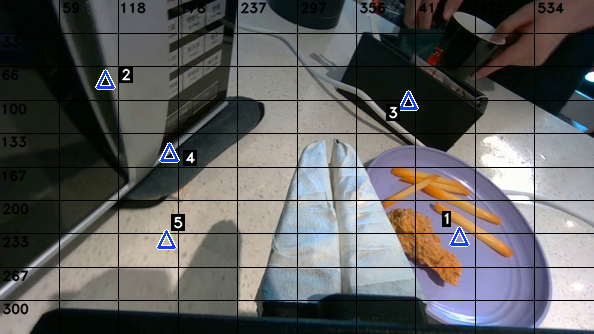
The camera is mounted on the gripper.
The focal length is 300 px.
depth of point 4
It's about 0.253 m away.
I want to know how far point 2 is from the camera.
It's 0.121 m away.
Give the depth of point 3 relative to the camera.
It's about 0.370 m away.
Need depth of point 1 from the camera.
0.318 m, roughly.
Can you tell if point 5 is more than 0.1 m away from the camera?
yes
